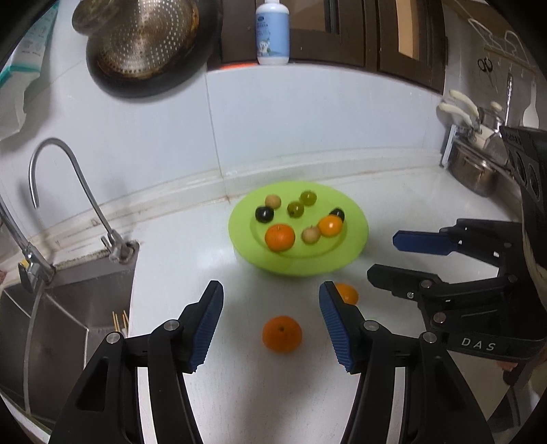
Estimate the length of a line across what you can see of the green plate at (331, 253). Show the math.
Physical span ≈ 21.5 cm
Edges: (228, 228), (368, 228)
Apparent span = 368 - 228 = 140 px
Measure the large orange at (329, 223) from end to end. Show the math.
Physical span ≈ 3.2 cm
Edges: (326, 216), (335, 235)
Apparent span = √((335 - 326)² + (235 - 216)²) = 21 px
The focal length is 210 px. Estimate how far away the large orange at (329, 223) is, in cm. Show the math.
Distance from the camera = focal length · physical span / apparent span = 210 · 3.2 / 21 = 32.0 cm
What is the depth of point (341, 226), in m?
0.300
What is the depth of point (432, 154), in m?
0.496
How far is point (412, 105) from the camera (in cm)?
37.9
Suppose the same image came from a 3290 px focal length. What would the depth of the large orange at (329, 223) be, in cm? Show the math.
Distance from the camera = focal length · physical span / apparent span = 3290 · 3.2 / 21 = 501.3 cm
